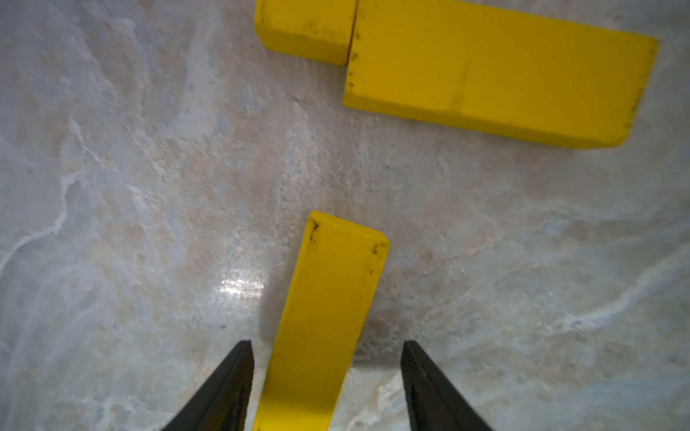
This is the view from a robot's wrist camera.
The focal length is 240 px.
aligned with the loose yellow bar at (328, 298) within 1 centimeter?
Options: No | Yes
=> No
